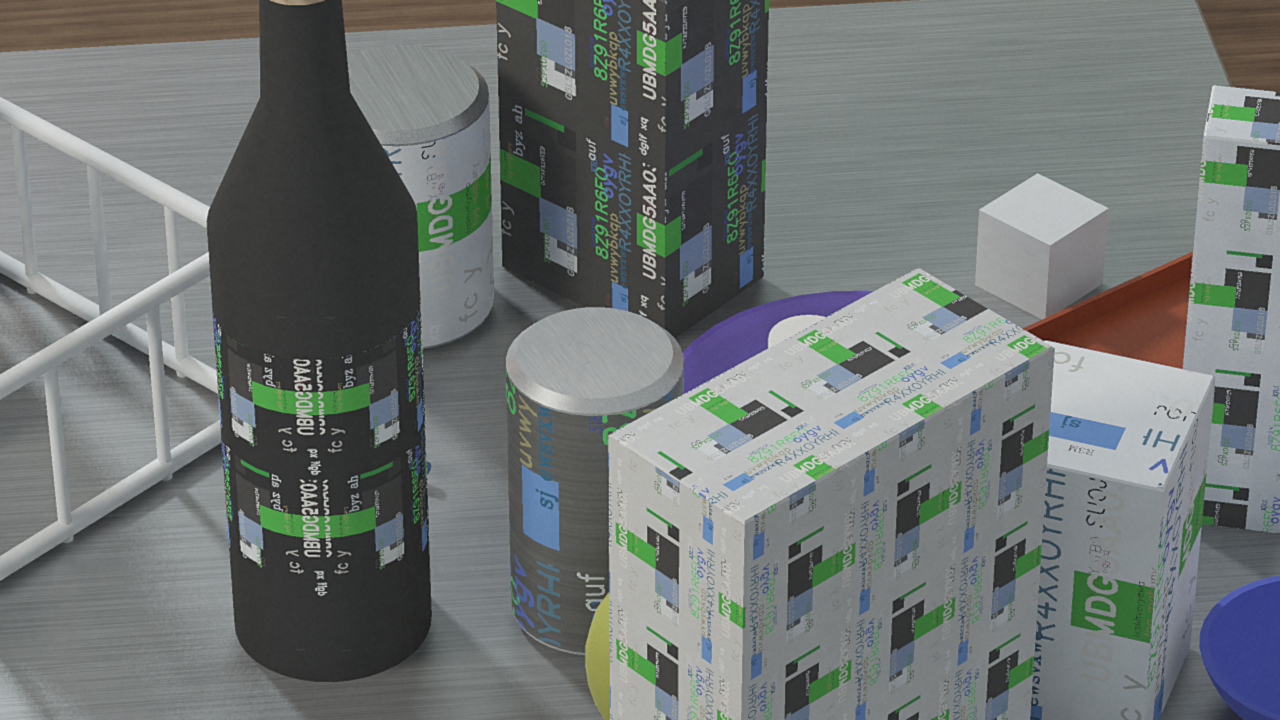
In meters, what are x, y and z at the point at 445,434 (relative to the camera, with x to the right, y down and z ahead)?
(-0.079, 0.030, 1.786)

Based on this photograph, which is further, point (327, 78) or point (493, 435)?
point (493, 435)

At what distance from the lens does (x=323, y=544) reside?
1.62 metres

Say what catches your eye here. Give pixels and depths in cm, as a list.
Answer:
- can (566,456): 161.2 cm

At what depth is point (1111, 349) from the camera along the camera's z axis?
72.01 inches

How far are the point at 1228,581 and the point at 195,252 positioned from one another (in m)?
0.48

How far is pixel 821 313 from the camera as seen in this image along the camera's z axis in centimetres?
182.3

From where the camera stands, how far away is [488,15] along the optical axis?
11.872 ft

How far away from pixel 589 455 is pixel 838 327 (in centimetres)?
15.2

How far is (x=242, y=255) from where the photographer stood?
1.56 metres

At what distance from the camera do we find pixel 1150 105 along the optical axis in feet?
6.53

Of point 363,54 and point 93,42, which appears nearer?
point 363,54

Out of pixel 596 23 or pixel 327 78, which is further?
pixel 596 23

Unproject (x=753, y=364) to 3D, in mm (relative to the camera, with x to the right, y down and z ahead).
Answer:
(38, 2, 1475)

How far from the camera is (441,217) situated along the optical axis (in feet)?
5.88

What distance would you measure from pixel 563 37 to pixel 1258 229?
1.012 ft

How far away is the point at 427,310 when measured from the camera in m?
1.82

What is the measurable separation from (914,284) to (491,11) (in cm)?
213.8
